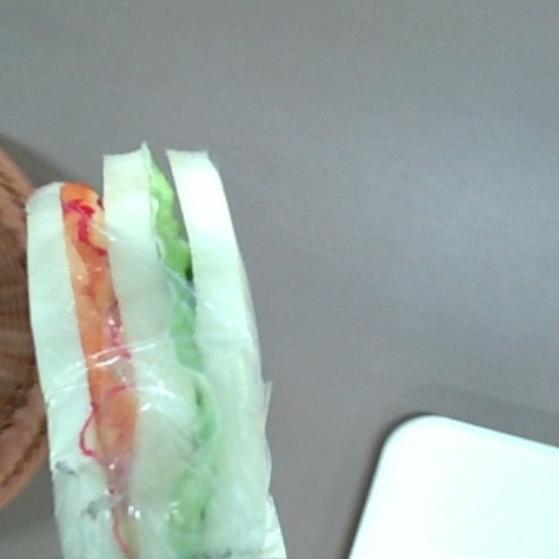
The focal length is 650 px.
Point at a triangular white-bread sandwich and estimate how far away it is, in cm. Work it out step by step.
Location: (142, 314)
Edges: (50, 444), (263, 417)
Size in pixels = √((263 - 50)² + (444 - 417)²) = 215 px
Real size ≈ 4.3 cm
Distance from the camera = focal length · real size / size in pixels = 650 · 4.3 / 215 = 13.0 cm
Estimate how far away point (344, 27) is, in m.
0.41
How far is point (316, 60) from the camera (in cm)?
41.4
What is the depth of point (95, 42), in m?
0.42
